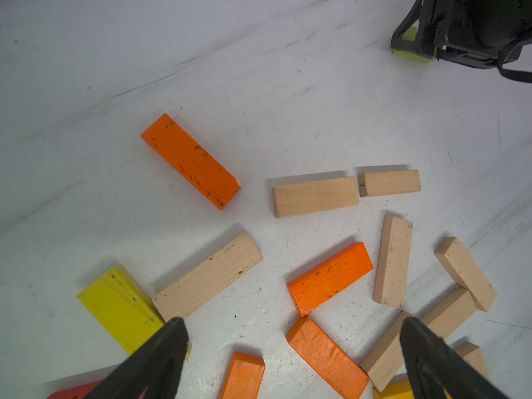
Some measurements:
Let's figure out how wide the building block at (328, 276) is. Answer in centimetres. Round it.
3 centimetres
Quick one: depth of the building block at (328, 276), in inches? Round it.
9 inches
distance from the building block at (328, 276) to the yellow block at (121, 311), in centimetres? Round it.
17 centimetres
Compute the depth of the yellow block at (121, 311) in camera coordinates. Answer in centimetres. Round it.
17 centimetres
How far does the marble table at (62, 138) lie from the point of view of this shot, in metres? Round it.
0.18 metres
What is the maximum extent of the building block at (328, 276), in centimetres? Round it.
9 centimetres
